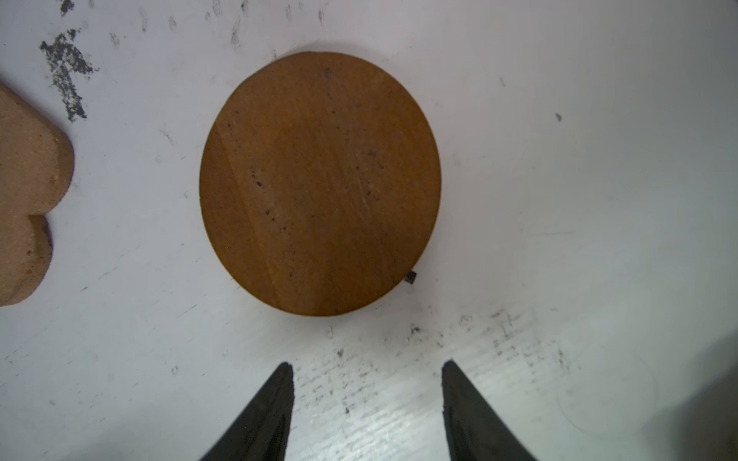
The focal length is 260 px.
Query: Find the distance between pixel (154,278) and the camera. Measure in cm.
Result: Pixel (154,278) sits about 13 centimetres away.
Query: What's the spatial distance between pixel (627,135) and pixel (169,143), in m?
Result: They're about 0.22 metres apart.
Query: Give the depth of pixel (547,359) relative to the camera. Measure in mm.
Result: The depth is 115 millimetres.
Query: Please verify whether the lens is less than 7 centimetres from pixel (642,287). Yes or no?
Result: no
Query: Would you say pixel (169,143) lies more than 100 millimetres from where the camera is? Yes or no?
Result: yes
